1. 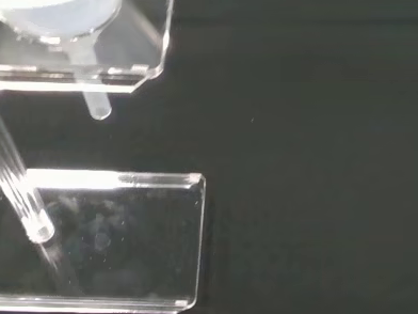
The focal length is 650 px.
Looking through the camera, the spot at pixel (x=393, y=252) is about 16 inches away.
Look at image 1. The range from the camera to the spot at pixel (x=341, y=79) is 19 inches.
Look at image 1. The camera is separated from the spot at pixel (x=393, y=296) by 15 inches.
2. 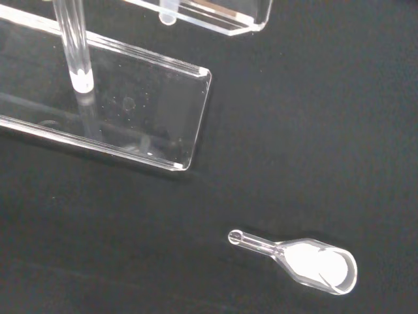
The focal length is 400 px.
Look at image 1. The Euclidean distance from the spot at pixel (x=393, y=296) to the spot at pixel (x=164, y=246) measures 6 inches.
